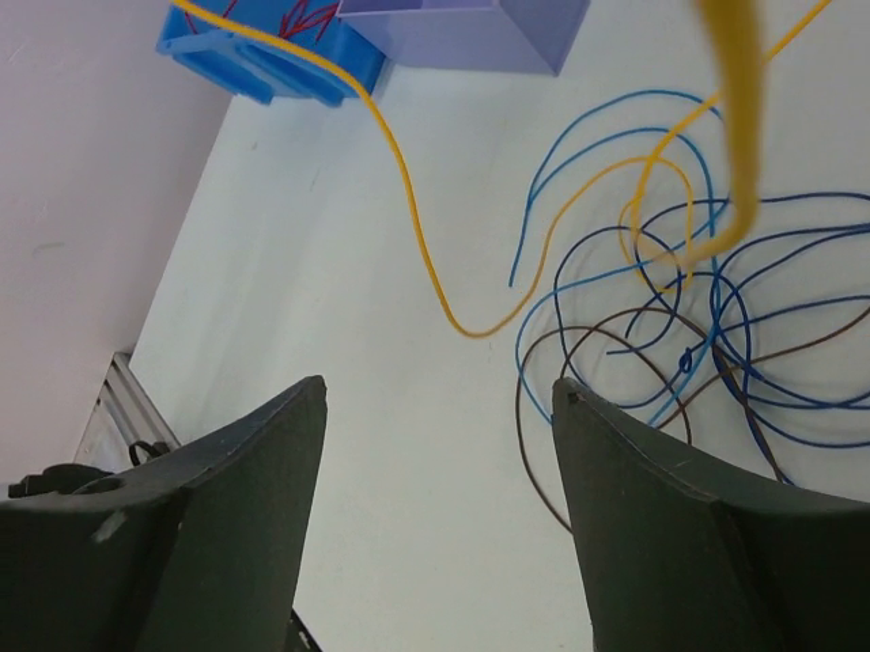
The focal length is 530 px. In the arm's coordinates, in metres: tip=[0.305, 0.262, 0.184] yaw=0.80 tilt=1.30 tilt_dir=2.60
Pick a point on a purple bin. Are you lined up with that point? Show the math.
Purple bin: at (469, 34)
Spot straight below the gripper: (640, 443)
Error right in the image ≈ -0.057 m
Error up in the image ≈ 0.260 m
Image right, in the arm's axes = (cos(yaw), sin(yaw)) = (cos(0.80), sin(0.80)) = (0.697, 0.717)
Image up, in the arm's axes = (-sin(yaw), cos(yaw)) = (-0.717, 0.697)
Move = error right · image right + error up · image up = -0.057 · (0.697, 0.717) + 0.260 · (-0.717, 0.697) = (-0.226, 0.140) m
New position = tip + move = (0.305, 0.262) + (-0.226, 0.140) = (0.079, 0.402) m
Distance to move = √((-0.226)² + 0.140²) = 0.266 m
Lined up (within 0.02 m)? 0.266 ≥ 0.02, so no
